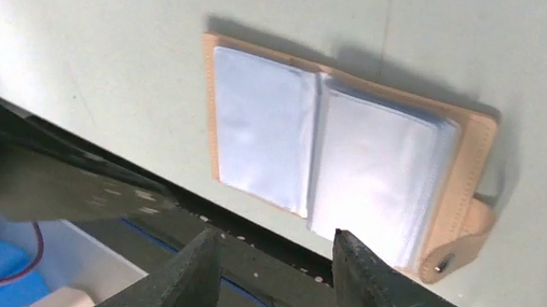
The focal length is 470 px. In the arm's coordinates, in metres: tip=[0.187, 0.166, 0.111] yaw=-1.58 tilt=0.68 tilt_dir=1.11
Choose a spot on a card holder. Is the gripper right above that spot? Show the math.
Card holder: at (460, 219)
Spot straight below the gripper: (399, 124)
Error right in the picture ≈ 0.036 m
Error up in the picture ≈ -0.041 m
Picture right, in the arm's axes = (cos(yaw), sin(yaw)) = (cos(-1.58), sin(-1.58)) = (-0.009, -1.000)
Picture up, in the arm's axes = (-sin(yaw), cos(yaw)) = (1.000, -0.009)
Move = error right * picture right + error up * picture up = 0.036 * (-0.009, -1.000) + (-0.041) * (1.000, -0.009) = (-0.041, -0.036) m
New position = tip + move = (0.187, 0.166) + (-0.041, -0.036) = (0.146, 0.130) m
Length of the move = sqrt((-0.041)^2 + (-0.036)^2) = 0.055 m
Lined up (within 0.02 m)? 0.055 >= 0.02, so no
